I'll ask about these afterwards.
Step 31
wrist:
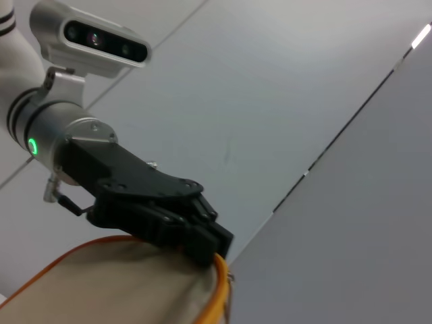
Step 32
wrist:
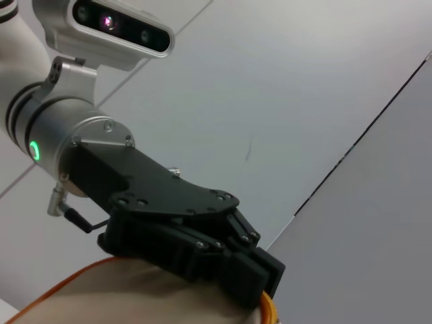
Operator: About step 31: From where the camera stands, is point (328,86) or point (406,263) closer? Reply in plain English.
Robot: Point (406,263), I think.
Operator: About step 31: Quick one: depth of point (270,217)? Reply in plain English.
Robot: Estimated at 34.2 inches.
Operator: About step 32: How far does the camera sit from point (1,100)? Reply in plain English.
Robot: Around 10.9 inches.
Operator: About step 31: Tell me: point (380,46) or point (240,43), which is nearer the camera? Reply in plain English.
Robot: I'd say point (240,43).
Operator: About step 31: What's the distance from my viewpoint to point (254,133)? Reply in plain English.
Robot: Approximately 32.5 inches.
